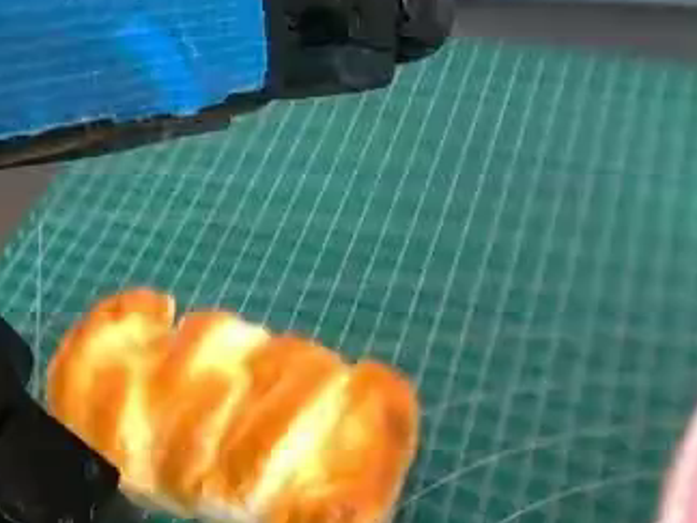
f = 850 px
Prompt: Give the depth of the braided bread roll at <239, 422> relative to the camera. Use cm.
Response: Approximately 22.5 centimetres.

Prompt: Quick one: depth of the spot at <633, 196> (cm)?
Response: About 31.5 centimetres.

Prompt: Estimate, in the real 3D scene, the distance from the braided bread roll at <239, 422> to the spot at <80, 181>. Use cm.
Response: Looks like 16.6 centimetres.

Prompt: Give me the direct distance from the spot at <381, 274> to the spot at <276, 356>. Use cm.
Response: Just about 7.7 centimetres.

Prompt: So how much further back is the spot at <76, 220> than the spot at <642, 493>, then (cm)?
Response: Just about 8.2 centimetres.

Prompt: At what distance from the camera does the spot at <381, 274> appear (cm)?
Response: Depth: 30.4 centimetres.

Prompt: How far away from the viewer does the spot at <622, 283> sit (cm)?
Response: 29.4 centimetres or so.

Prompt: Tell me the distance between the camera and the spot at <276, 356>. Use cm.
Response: Its depth is about 23.8 centimetres.

